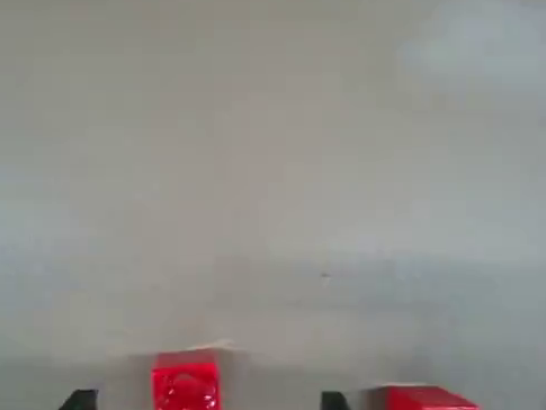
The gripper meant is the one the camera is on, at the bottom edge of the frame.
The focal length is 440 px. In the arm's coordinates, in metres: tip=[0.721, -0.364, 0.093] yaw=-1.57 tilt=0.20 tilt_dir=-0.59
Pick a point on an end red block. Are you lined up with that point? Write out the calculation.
End red block: pixel (188, 400)
Going straight down, the gripper lands at: (206, 373)
Offset right in the image: about -0.008 m
Offset up in the image: about -0.010 m
Image right, in the arm's axes = (cos(yaw), sin(yaw)) = (cos(-1.57), sin(-1.57)) = (0.001, -1.000)
Image up, in the arm's axes = (-sin(yaw), cos(yaw)) = (1.000, 0.001)
Move = offset right * image right + offset up * image up = -0.008 * (0.001, -1.000) + (-0.010) * (1.000, 0.001) = (-0.010, 0.008) m
Goal = tip + move = (0.721, -0.364) + (-0.010, 0.008) = (0.711, -0.356) m
Length of the move = sqrt((-0.010)^2 + 0.008^2) = 0.013 m
Lined up (within 0.02 m)? 0.013 < 0.02, so yes
